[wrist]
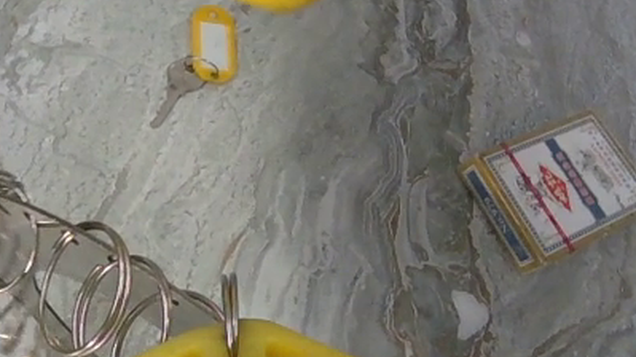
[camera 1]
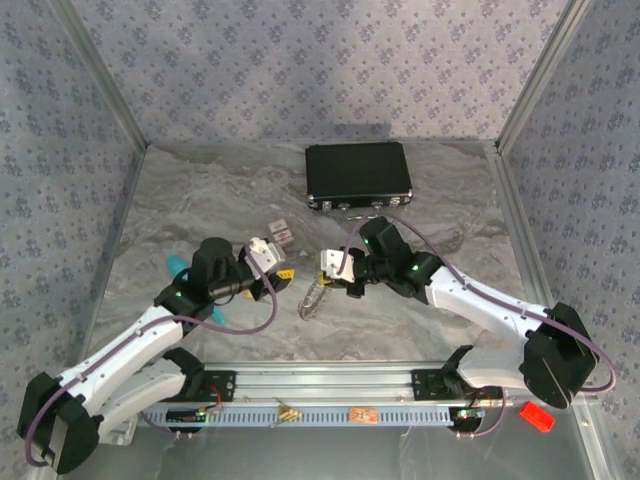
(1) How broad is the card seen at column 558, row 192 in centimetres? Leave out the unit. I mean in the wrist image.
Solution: 5.7
